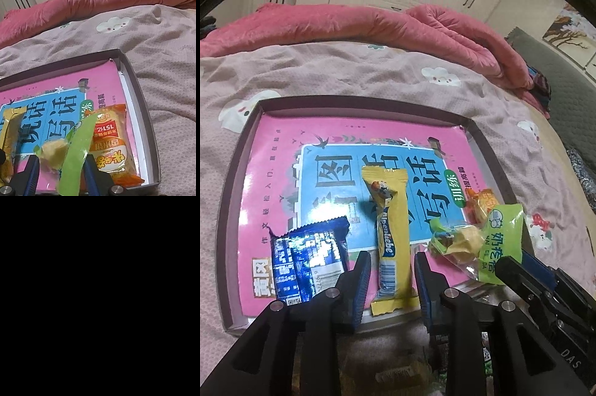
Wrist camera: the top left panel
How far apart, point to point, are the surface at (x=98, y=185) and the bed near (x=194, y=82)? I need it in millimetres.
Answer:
205 mm
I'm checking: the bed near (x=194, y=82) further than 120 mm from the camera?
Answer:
yes
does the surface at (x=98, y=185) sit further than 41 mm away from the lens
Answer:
yes
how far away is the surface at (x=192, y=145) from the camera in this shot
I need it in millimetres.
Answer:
153 mm
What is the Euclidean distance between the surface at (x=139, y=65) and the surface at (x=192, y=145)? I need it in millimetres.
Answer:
153 mm
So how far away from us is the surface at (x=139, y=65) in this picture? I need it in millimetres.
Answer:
260 mm
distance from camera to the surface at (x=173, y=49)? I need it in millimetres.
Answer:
257 mm
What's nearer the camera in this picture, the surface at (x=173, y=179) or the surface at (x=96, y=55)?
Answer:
the surface at (x=173, y=179)
